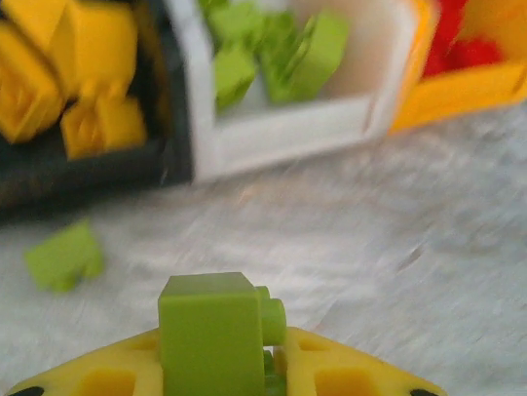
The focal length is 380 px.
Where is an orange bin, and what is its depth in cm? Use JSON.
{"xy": [449, 94], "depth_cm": 22.7}
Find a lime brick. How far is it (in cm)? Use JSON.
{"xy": [207, 342], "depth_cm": 6.5}
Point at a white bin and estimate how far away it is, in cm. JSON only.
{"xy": [293, 133], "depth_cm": 20.4}
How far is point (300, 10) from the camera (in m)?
0.25
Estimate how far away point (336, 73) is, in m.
0.23
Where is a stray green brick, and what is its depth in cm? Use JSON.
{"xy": [64, 256], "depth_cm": 17.5}
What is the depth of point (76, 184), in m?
0.18
